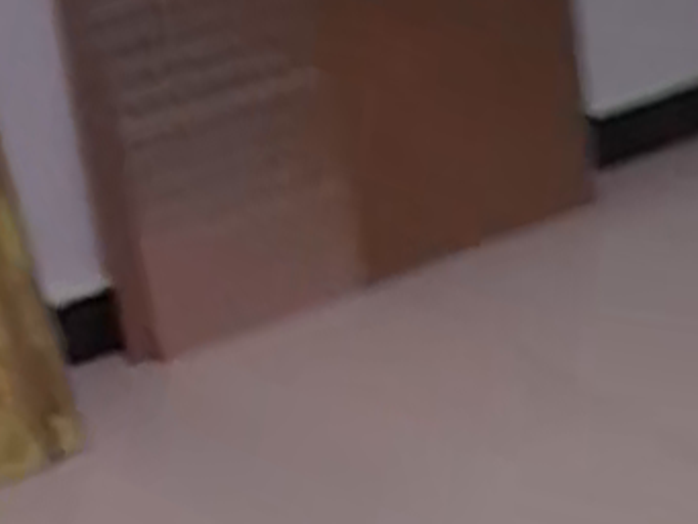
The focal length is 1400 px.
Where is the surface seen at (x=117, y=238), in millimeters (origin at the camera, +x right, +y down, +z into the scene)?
(-280, -29, 1676)

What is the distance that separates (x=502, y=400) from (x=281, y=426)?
29.6 cm

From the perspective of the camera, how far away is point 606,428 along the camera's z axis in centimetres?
152.9

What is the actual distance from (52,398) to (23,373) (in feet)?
0.137

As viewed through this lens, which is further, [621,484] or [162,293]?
[162,293]

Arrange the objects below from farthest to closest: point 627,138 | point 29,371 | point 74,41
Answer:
point 627,138 > point 74,41 > point 29,371

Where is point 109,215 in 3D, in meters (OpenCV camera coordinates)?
(-0.286, -0.055, 1.652)

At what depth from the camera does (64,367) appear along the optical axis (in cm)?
151.5

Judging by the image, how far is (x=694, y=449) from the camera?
148.2cm

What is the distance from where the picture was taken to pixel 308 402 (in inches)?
67.32

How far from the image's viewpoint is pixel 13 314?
1.453 m

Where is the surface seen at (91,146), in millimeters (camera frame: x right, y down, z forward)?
(-304, -137, 1630)

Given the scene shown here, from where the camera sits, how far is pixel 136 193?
64.89 inches

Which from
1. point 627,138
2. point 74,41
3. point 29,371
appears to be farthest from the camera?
point 627,138

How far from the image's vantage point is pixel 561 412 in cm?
153.8

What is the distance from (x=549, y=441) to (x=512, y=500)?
0.256ft

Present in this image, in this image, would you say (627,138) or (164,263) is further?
(627,138)

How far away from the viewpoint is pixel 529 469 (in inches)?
61.82

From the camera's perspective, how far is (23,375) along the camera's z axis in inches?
56.80

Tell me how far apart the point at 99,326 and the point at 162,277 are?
0.150m

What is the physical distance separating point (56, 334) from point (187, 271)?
240 millimetres

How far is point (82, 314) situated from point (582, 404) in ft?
1.829
